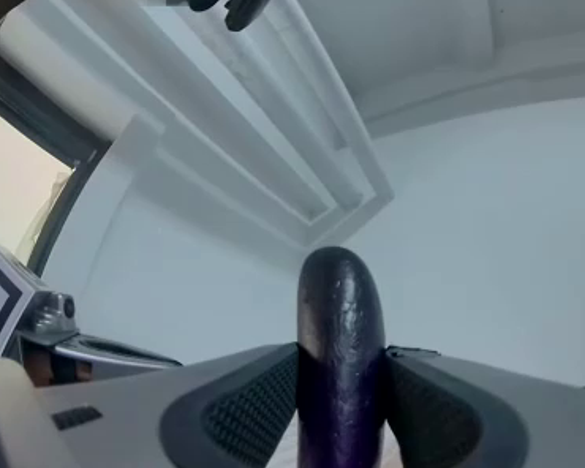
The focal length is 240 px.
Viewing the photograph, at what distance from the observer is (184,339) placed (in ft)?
2.690

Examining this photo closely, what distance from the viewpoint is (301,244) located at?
4.823 feet

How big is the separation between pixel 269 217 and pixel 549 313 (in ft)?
4.537

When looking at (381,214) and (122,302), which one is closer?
(122,302)

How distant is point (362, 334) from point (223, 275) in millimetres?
978

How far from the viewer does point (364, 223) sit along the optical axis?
1.407 m

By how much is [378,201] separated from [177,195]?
3.674ft

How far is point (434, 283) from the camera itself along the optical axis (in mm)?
968

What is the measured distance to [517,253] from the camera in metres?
0.777

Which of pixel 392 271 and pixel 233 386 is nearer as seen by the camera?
pixel 233 386

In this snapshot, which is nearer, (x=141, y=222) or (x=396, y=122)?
(x=141, y=222)

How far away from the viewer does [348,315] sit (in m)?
0.105

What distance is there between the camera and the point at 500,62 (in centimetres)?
145.2

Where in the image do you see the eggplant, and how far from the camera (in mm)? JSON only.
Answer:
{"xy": [337, 448], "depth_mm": 84}

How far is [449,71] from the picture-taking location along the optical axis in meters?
1.760

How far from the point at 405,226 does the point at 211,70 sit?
3.847 feet

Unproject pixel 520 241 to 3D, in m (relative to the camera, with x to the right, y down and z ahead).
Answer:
(1.028, 0.037, 0.787)

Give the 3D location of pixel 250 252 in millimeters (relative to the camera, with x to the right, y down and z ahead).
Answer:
(-201, 87, 1157)
